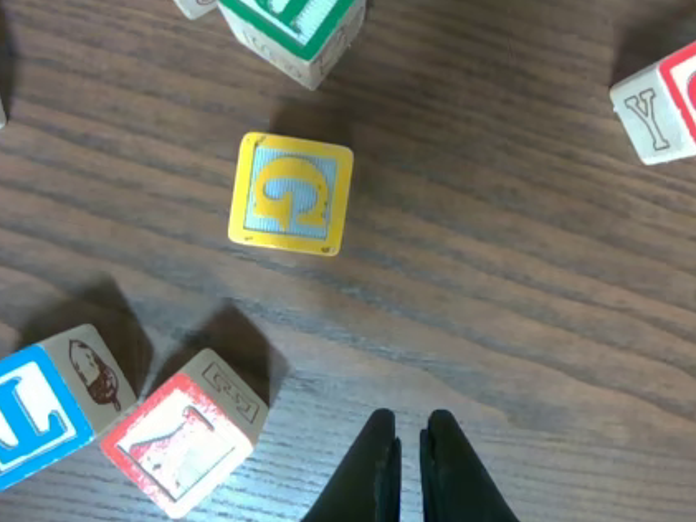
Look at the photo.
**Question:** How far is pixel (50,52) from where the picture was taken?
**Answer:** 6.8 in

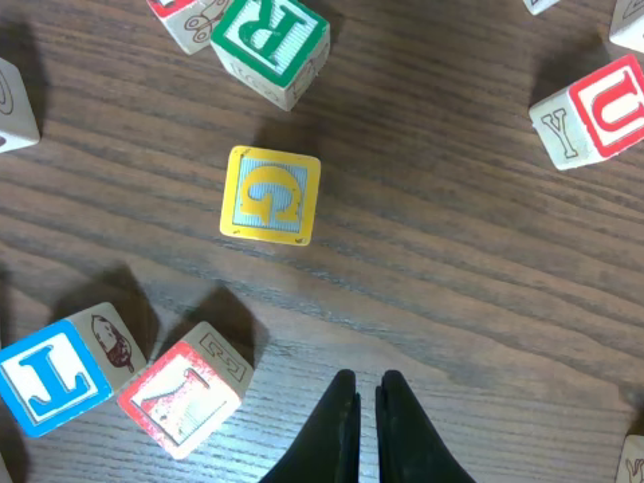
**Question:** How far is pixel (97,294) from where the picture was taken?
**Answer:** 7.0 in

